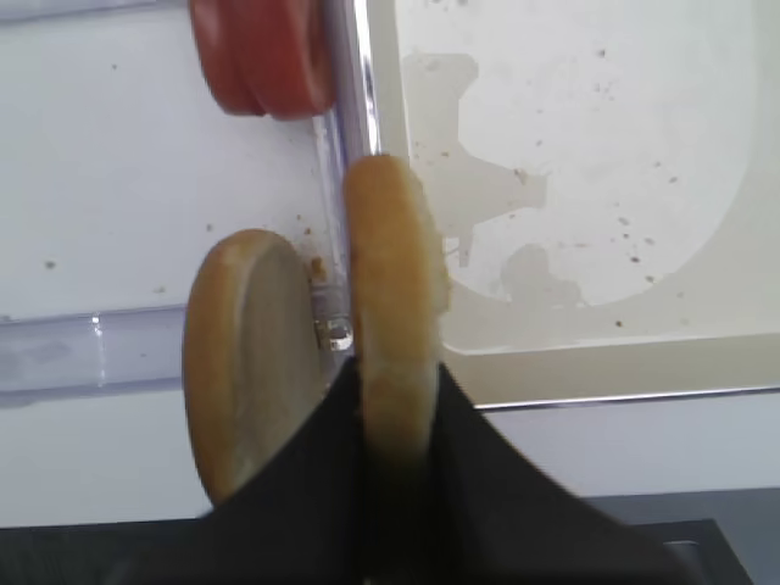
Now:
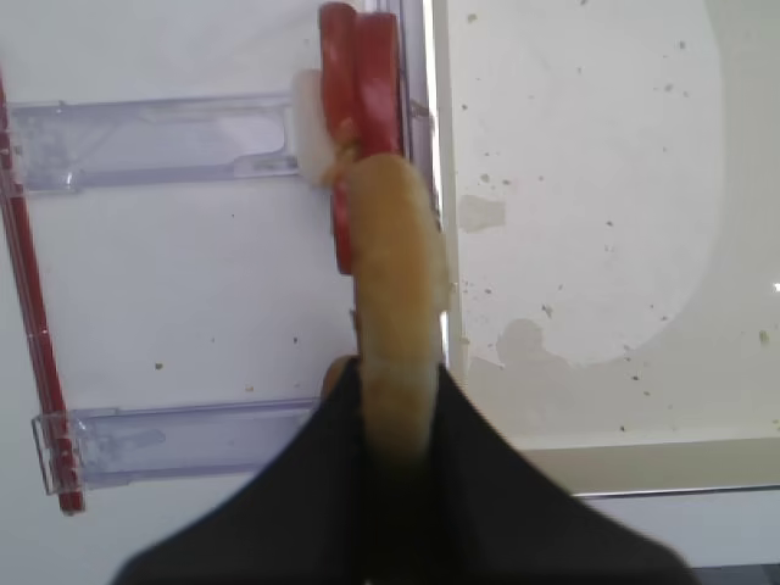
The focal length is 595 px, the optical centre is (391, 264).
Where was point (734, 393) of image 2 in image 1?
[762, 275]
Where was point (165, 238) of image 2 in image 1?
[35, 99]
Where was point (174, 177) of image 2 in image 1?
[37, 17]
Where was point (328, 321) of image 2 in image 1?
[247, 200]
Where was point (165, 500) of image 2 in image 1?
[76, 423]
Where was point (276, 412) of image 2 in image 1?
hidden
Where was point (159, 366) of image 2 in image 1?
[50, 264]
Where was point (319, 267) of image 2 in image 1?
[230, 130]
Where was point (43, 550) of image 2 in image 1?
out of view
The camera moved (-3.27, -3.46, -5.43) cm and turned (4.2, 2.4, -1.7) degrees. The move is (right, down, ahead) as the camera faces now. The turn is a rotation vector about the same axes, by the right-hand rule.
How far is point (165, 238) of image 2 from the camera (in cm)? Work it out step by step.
In image 1: (35, 99)
Lens distortion: small
Corrected for the turn = (35, 99) rotated by (-4.2, -2.4, 1.7) degrees = (12, 131)
Parallax in x = 12 - 165 = -153 px
Pixels from centre = 12 - 391 = -379 px
Depth = (focal length × move right - pixels from centre × move ahead) / parallax = (595 × (-3.27) - (-379) × (-5.43)) / (-153) = (-1945.65 - 2057.97) / (-153) = -4003.62 / (-153) = 26.2 cm
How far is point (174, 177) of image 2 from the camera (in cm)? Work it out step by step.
In image 1: (37, 17)
Lens distortion: small
Corrected for the turn = (37, 17) rotated by (-4.2, -2.4, 1.7) degrees = (20, 51)
Parallax in x = 20 - 174 = -154 px
Pixels from centre = 20 - 391 = -371 px
Depth = (focal length × move right - pixels from centre × move ahead) / parallax = (595 × (-3.27) - (-371) × (-5.43)) / (-154) = (-1945.65 - 2014.53) / (-154) = -3960.18 / (-154) = 25.7 cm
